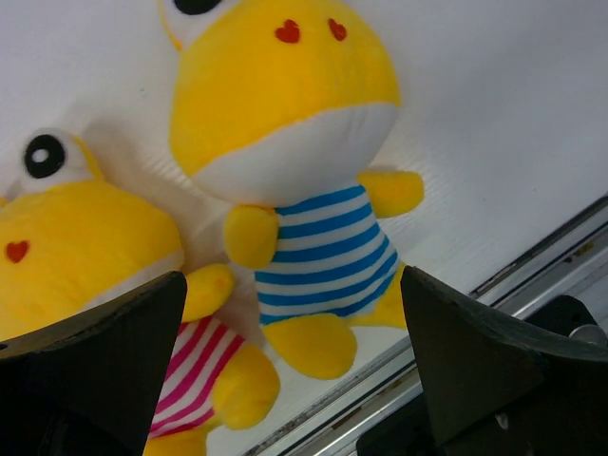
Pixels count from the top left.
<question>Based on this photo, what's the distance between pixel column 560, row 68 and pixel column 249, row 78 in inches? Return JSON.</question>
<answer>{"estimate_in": 8.1}</answer>
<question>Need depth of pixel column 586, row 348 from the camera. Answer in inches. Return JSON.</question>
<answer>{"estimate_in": 2.9}</answer>
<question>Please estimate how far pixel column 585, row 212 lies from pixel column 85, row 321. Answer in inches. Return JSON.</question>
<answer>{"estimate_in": 11.8}</answer>
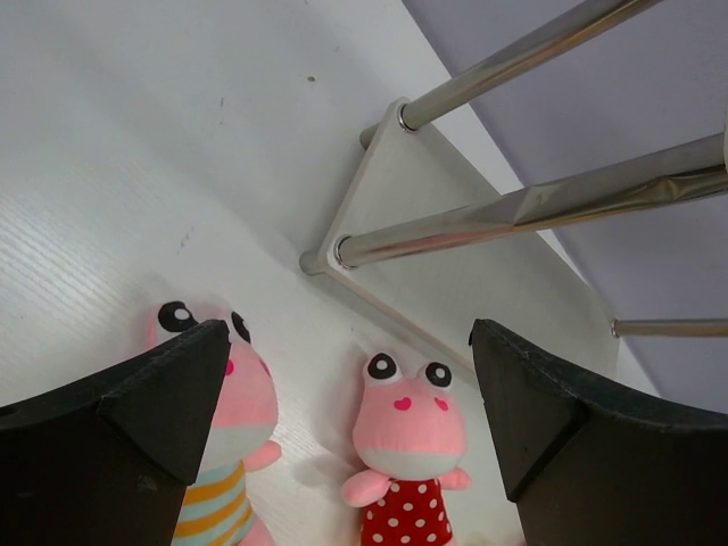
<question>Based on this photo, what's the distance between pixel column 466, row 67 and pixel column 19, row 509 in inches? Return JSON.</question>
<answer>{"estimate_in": 24.3}</answer>
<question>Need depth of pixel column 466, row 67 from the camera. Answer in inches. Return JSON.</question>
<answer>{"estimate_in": 22.4}</answer>
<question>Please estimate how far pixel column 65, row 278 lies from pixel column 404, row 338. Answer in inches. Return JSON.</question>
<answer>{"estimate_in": 12.6}</answer>
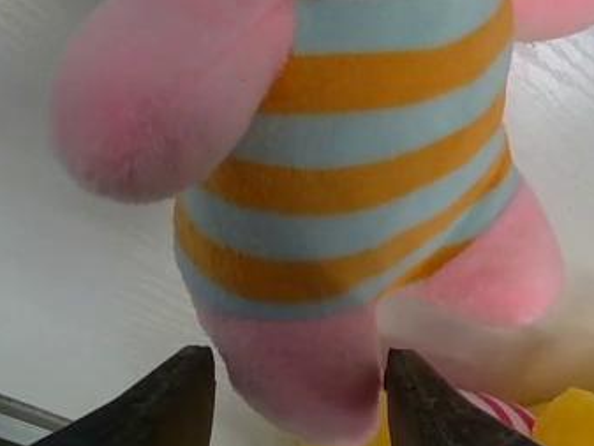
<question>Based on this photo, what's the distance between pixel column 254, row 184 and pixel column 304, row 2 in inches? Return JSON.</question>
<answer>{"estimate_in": 1.2}</answer>
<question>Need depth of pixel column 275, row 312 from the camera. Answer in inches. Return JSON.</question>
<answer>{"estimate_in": 5.2}</answer>
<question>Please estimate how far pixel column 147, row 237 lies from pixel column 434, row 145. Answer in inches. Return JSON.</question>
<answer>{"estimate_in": 3.9}</answer>
